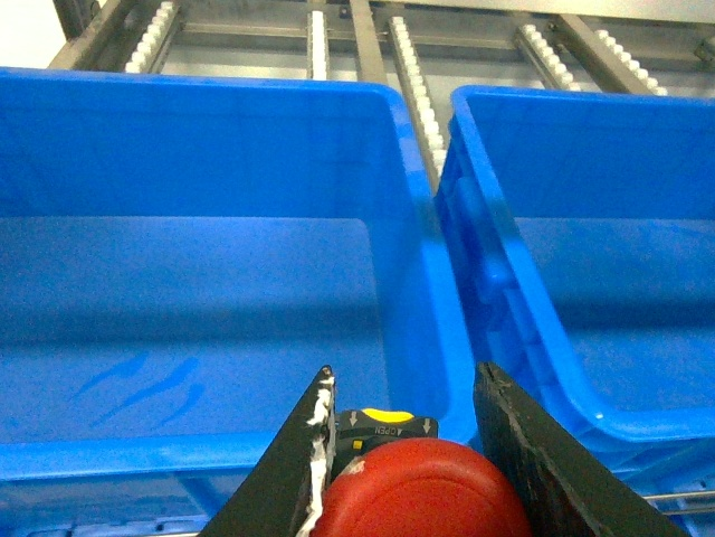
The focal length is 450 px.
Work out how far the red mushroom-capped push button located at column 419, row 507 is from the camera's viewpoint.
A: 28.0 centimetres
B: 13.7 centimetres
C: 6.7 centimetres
C
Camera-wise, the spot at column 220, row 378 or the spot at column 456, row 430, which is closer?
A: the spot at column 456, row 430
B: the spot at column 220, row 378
A
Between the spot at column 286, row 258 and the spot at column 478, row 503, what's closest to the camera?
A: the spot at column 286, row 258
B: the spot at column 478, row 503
B
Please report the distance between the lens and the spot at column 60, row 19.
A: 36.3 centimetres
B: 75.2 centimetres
B
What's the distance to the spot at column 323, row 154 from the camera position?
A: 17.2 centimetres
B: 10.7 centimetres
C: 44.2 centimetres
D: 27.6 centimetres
C
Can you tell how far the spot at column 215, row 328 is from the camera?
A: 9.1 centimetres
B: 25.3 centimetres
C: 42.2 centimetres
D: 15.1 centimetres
C
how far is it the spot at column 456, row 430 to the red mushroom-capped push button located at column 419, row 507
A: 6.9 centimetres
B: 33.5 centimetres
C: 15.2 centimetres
C
